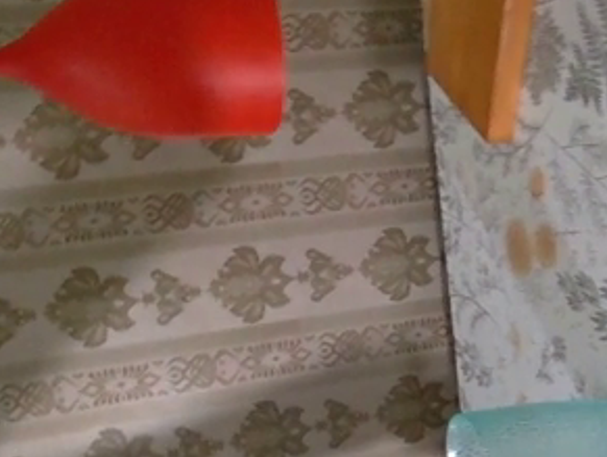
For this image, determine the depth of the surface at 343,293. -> around 75.3 centimetres
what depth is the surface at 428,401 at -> around 77.4 centimetres
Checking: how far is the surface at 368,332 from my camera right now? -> around 76.0 centimetres
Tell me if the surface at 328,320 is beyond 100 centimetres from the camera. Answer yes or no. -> no
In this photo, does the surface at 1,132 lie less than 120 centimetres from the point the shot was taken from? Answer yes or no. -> yes
